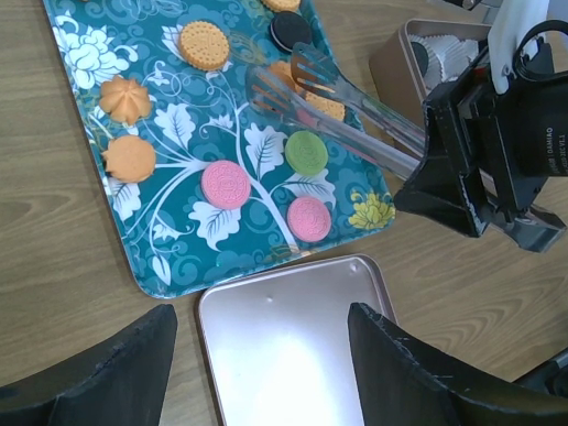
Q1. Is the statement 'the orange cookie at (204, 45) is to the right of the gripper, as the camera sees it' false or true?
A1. false

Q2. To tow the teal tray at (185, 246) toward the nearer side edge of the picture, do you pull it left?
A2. yes

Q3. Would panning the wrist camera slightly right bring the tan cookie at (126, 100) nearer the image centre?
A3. no

